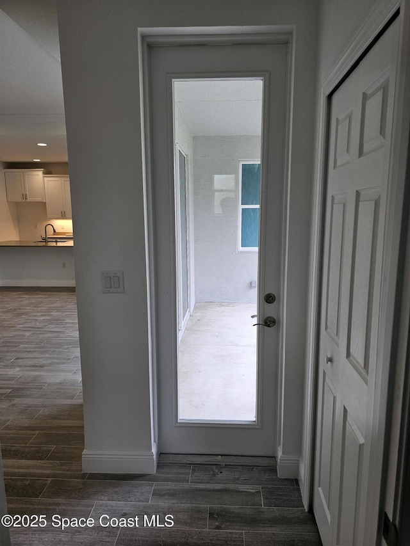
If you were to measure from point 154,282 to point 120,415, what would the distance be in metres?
0.80

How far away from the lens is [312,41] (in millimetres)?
1712

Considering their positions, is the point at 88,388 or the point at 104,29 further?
the point at 88,388

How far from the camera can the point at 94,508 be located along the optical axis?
187cm

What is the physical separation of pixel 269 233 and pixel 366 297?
0.94m

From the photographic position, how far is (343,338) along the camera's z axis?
1.33 metres

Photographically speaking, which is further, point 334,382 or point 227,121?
point 227,121

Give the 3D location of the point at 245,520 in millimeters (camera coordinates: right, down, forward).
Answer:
(198, 1224, 1787)

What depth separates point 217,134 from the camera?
2.51 m

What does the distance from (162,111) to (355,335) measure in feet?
4.88

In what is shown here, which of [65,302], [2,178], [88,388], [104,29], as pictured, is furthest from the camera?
[2,178]

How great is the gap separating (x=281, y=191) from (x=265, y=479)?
1623mm

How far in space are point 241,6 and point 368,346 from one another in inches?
64.3

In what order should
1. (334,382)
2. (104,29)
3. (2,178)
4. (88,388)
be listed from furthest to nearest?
1. (2,178)
2. (88,388)
3. (104,29)
4. (334,382)

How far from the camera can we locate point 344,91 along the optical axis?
138cm

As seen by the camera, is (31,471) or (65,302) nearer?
(31,471)

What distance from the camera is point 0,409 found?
281cm

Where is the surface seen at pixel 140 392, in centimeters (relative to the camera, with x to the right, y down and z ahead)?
(-37, 69, 207)

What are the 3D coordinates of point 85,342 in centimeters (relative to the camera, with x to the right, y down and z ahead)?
(-68, 39, 205)

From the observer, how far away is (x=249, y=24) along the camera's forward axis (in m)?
1.71

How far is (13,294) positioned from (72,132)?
588 cm

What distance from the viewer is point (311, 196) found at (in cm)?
182

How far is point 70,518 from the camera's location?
1.81m
